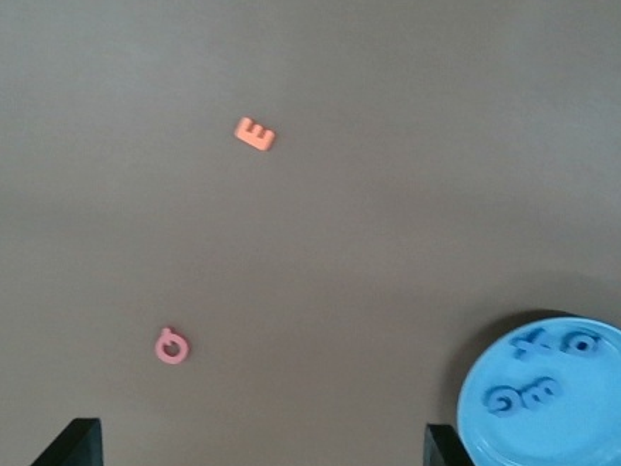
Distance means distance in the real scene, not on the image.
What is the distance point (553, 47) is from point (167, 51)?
35.0 centimetres

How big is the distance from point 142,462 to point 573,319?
467mm

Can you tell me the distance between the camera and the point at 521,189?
520 millimetres

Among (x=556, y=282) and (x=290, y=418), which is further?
(x=290, y=418)

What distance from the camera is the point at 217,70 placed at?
507mm

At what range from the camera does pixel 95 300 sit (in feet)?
1.811

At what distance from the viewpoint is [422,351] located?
0.554 metres

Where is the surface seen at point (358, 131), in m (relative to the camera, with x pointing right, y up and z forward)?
(0.045, 0.095, 0.514)

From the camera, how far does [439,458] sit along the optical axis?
0.133 metres

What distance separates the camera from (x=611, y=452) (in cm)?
55.5

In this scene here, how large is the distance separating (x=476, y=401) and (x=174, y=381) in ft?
1.016

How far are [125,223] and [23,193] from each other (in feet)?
0.344

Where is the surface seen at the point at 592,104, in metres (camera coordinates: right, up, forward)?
(0.257, 0.117, 0.504)

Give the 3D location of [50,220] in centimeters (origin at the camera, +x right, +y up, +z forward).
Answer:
(-25.9, 1.3, 53.7)

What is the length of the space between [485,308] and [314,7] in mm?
327

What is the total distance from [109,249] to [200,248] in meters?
0.092

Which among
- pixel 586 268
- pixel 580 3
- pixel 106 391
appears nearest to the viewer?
pixel 580 3

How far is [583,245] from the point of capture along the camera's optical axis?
52.9 cm

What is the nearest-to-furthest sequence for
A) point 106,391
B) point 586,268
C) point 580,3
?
point 580,3
point 586,268
point 106,391

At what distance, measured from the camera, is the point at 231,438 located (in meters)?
0.578

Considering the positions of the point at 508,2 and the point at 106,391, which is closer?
the point at 508,2

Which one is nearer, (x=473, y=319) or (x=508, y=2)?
(x=508, y=2)

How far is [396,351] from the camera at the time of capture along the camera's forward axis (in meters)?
0.554
